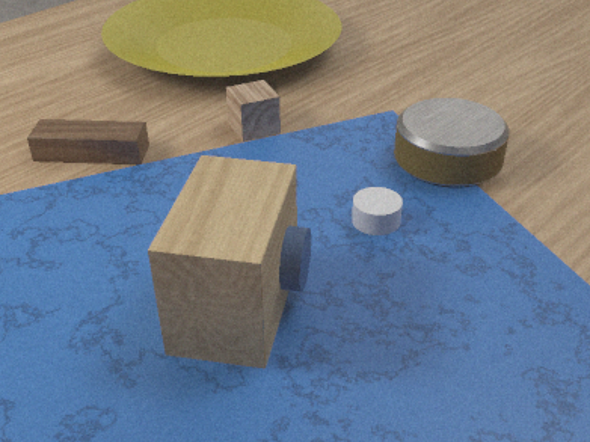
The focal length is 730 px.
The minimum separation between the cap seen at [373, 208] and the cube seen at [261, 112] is 5.0in.
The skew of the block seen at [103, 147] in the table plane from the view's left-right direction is 4°.
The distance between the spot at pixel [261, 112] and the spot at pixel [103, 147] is 5.0in.
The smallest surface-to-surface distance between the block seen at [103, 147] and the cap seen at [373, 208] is 6.9in.
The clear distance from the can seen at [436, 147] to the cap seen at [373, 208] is 1.7in.
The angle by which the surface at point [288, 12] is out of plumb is 67°.
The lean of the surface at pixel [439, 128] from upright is 90°.
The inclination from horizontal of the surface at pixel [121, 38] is 25°.
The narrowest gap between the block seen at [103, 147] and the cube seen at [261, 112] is 2.8in.
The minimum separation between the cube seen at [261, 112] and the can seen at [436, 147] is 3.8in.
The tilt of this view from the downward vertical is 54°.
